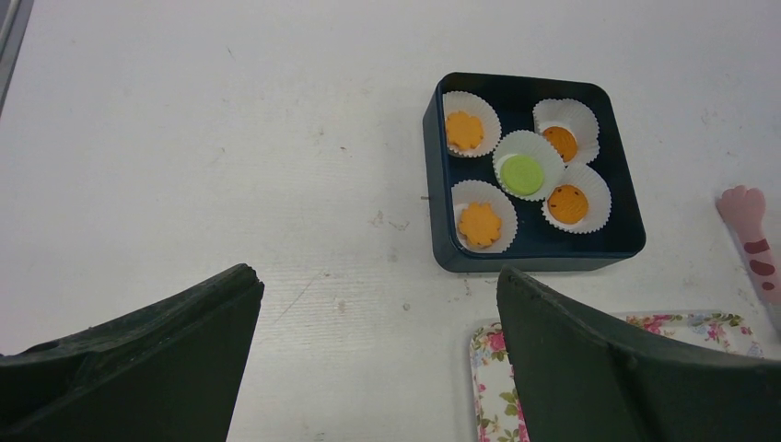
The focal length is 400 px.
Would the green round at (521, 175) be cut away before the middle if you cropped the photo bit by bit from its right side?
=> yes
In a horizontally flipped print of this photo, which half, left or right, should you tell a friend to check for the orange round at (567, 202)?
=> left
